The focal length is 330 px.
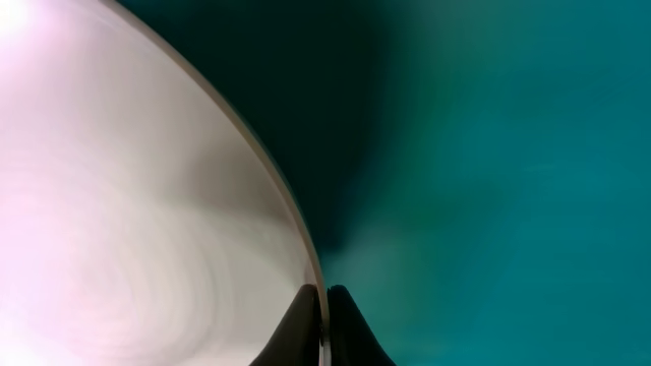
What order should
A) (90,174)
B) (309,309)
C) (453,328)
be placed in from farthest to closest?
(453,328) > (90,174) > (309,309)

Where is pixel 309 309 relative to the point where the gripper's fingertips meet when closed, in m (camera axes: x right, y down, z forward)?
(-0.003, -0.005, -0.018)

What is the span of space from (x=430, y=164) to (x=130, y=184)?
89mm

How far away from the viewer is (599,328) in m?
0.119

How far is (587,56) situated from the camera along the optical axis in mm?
80

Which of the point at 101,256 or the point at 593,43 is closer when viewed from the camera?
the point at 593,43

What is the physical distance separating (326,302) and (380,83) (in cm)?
6.1

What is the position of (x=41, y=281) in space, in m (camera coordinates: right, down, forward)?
(-0.101, 0.036, 0.117)

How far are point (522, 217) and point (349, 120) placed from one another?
0.061 meters

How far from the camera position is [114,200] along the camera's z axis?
10.2cm

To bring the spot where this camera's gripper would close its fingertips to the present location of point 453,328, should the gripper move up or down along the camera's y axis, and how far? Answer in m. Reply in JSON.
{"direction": "down", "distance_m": 0.020}

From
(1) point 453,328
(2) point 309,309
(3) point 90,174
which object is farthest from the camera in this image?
(1) point 453,328

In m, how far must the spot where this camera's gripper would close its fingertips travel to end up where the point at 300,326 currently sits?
0.027

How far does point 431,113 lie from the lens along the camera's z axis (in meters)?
0.089

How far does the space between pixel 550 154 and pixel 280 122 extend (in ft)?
0.250

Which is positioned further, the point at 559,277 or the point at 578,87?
the point at 559,277

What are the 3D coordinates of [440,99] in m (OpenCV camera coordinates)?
(0.031, -0.022, 0.087)

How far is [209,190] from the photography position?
0.099 metres

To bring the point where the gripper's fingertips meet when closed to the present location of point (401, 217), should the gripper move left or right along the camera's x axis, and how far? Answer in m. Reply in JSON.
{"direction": "right", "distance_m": 0.025}

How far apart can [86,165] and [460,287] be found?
0.413ft

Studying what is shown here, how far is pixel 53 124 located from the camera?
0.312 feet

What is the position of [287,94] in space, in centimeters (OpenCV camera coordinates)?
(-1.0, -2.4, 8.9)

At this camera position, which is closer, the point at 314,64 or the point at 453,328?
the point at 314,64

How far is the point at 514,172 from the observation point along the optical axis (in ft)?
0.309

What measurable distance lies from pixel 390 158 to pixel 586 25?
56 mm

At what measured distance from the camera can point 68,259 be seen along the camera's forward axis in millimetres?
112

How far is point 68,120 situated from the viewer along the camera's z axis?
9.4 centimetres
